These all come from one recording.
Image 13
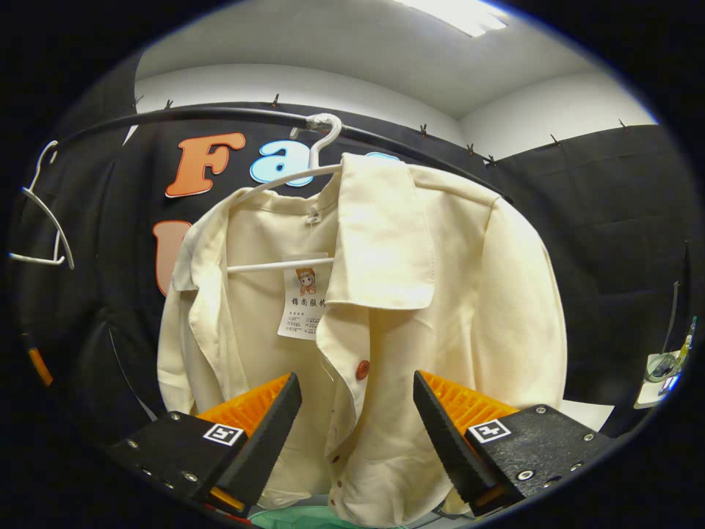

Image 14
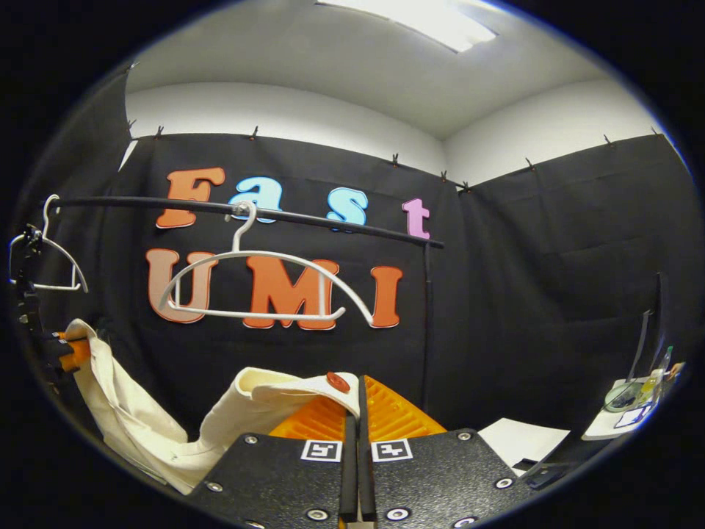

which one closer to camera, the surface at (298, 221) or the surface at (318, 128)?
surface at (298, 221)
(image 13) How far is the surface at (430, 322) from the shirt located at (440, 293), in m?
0.028
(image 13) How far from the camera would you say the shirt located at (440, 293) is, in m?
0.176
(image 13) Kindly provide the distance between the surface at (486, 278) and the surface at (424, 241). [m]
0.059
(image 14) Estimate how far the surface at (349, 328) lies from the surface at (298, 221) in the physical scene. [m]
0.724
